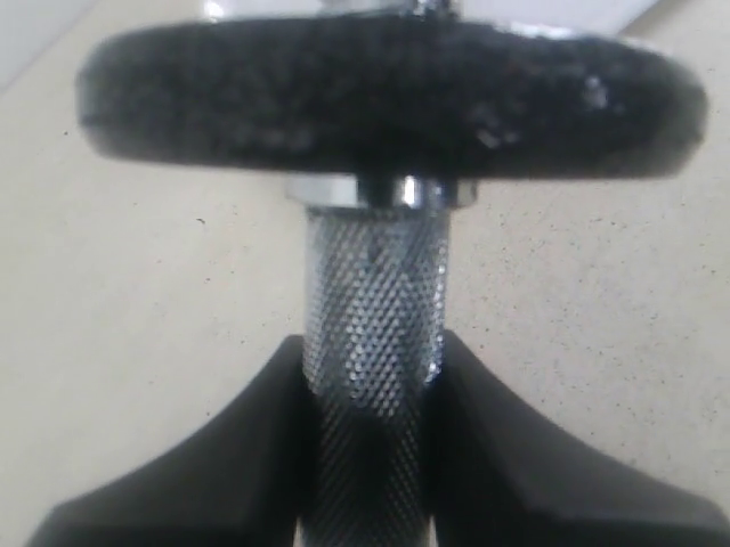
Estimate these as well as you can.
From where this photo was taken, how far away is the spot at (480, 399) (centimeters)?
8.9 cm
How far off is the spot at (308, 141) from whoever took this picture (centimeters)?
6.3 cm
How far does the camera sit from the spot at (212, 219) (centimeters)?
28.2 cm
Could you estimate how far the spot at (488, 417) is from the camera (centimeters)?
8.3 cm
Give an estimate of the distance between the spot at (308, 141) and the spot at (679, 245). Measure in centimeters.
20.1 cm
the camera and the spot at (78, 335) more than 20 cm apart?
yes
